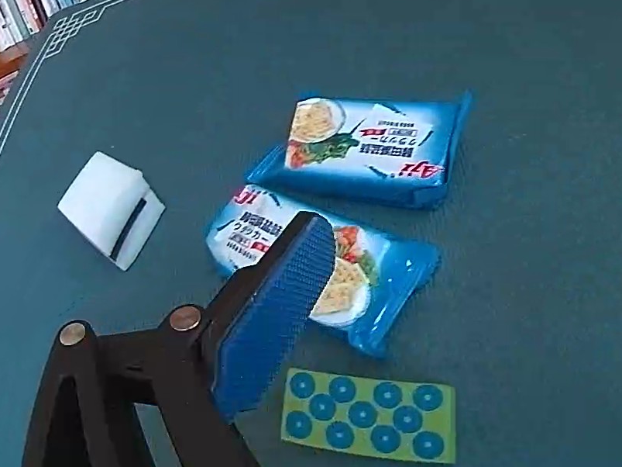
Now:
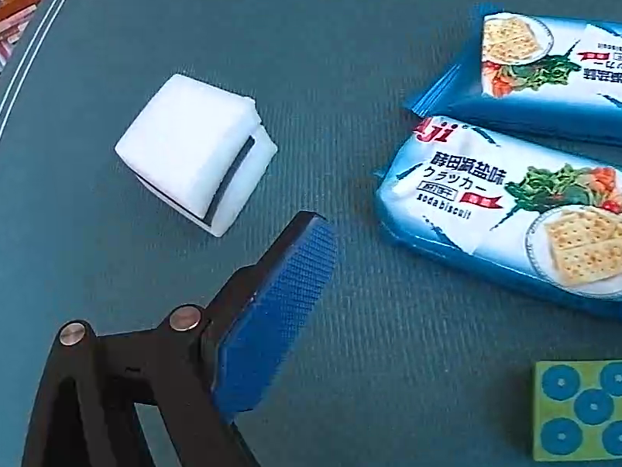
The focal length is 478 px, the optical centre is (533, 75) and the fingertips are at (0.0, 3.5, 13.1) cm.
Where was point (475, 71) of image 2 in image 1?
[285, 148]
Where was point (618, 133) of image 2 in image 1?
[383, 196]
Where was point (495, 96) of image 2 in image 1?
[292, 168]
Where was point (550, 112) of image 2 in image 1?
[330, 180]
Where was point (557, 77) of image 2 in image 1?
[338, 152]
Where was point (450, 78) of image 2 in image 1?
[277, 152]
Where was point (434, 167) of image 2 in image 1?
[241, 223]
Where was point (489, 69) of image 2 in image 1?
[291, 147]
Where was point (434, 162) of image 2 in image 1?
[242, 219]
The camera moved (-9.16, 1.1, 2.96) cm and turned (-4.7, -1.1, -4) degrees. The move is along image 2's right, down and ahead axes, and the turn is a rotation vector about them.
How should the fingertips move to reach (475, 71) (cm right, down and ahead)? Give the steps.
Same point in image 1: (285, 148)
Lens distortion: too large to triangulate
Estimated depth ≈ 17.5 cm
Right of the camera = (x - centre x) * depth / focal length = (475 - 533) * 17.5 / 478 = -2.1 cm
Down from the camera = (y - centre y) * depth / focal length = (71 - 75) * 17.5 / 478 = -0.1 cm
From the fingertips = (right, down, depth) - fingertips = (-2.1, -0.1, 17.5) - (0.0, 3.5, 13.1) = (-2.1, -3.6, 4.4) cm
Between the fingers? no
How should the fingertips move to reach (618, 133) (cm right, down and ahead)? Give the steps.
Same point in image 1: (383, 196)
Lens distortion: small
Corrected for the turn = (383, 196) rotated by (4.7, 1.1, 4) degrees = (389, 144)
Disparity in x = 389 - 618 = -229 px
Pixels from centre = 389 - 533 = -144 px
Depth = (focal length * move right - pixels from centre * move ahead) / disparity = (478 * (-9.16) - (-144) * 2.96) / (-229) = (-4378.48 - (-426.24)) / (-229) = -3952.24 / (-229) = 17.3 cm
Right of the camera = (x - centre x) * depth / focal length = (618 - 533) * 17.3 / 478 = 3.1 cm
Down from the camera = (y - centre y) * depth / focal length = (133 - 75) * 17.3 / 478 = 2.1 cm
From the fingertips = (right, down, depth) - fingertips = (3.1, 2.1, 17.3) - (0.0, 3.5, 13.1) = (3.1, -1.4, 4.2) cm
Between the fingers? no
